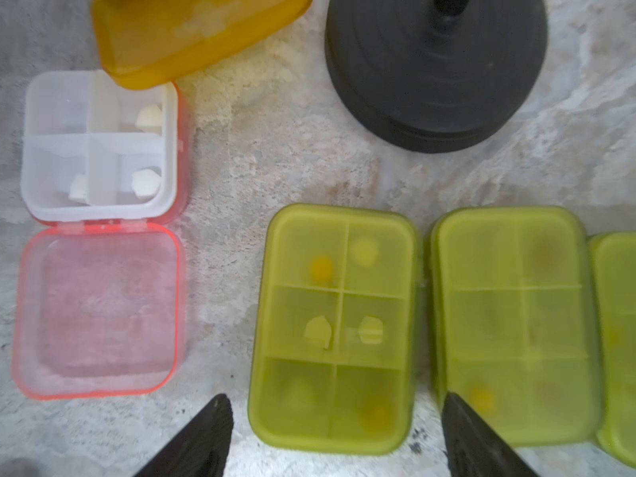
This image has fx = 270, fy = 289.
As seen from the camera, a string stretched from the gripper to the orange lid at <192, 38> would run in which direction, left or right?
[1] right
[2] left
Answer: 2
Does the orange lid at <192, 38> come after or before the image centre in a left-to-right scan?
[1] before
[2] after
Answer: 1
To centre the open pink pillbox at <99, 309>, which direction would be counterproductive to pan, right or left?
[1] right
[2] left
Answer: 1
